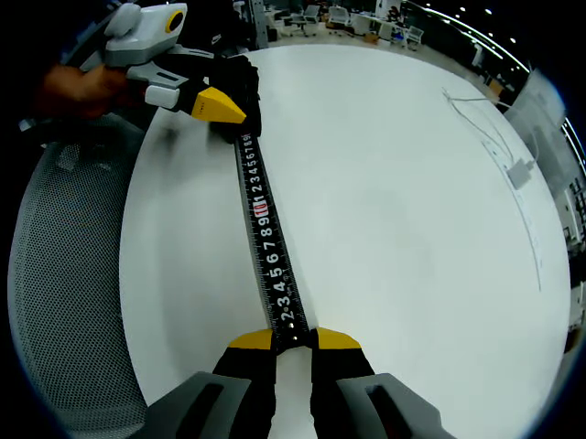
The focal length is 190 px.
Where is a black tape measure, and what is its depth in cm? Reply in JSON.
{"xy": [279, 294], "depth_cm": 11.4}
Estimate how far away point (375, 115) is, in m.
0.200
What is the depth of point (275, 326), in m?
0.106
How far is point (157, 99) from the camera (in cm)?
11.7
